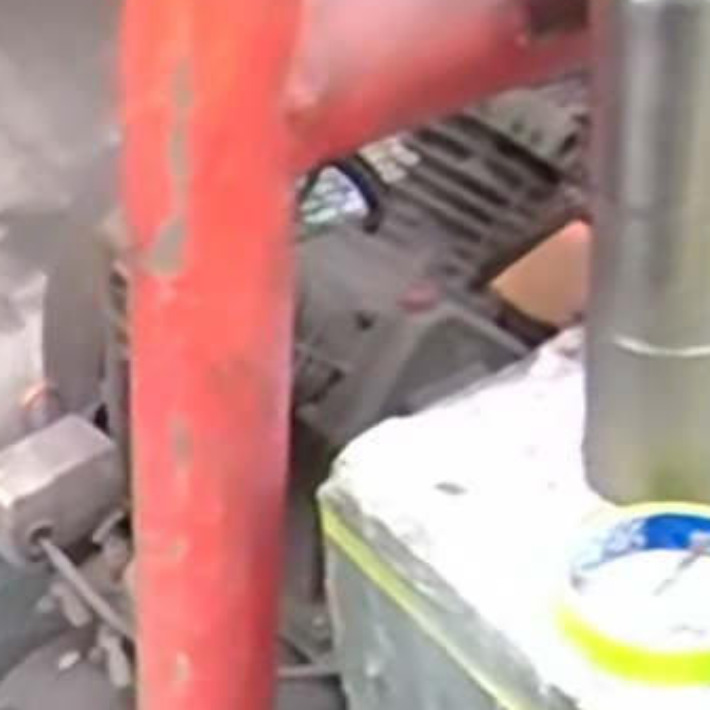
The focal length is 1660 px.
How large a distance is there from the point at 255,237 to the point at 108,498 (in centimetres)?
39.5

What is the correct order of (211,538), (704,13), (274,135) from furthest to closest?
(211,538), (274,135), (704,13)

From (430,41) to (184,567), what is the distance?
25.9 cm

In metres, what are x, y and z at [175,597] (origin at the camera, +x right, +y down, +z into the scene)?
(-0.085, 0.115, 0.778)

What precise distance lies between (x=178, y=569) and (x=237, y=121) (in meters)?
0.217

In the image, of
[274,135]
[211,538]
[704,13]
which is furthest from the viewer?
[211,538]

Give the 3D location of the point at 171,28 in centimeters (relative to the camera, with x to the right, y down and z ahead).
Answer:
(-7.2, -12.8, 66.3)

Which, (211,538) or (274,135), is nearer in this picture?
(274,135)

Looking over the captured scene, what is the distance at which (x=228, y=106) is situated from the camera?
67.1 centimetres

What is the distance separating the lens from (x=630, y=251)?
0.627m

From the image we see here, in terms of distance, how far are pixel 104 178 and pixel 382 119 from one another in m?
0.994

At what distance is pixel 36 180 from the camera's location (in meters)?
1.672

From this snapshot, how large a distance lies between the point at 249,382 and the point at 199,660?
15.0cm

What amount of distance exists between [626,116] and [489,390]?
18.7cm

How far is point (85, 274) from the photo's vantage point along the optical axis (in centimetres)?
111.2

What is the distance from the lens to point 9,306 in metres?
1.425

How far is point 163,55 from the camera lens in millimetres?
671

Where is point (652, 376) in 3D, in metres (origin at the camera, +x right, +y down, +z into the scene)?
(0.111, 0.008, 0.638)

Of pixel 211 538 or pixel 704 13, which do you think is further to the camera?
pixel 211 538

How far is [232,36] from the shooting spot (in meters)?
0.656

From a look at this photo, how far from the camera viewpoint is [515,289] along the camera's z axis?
1.231 meters

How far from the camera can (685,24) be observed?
0.565 meters
